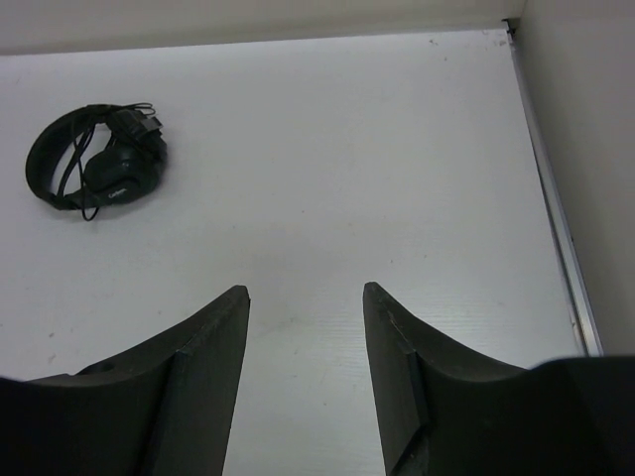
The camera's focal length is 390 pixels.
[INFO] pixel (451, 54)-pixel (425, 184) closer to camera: pixel (425, 184)
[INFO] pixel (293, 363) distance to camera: 40.2 centimeters
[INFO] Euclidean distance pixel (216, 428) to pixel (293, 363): 31.1 centimeters
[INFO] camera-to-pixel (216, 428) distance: 10.1 centimeters
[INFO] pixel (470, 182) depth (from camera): 47.1 centimeters
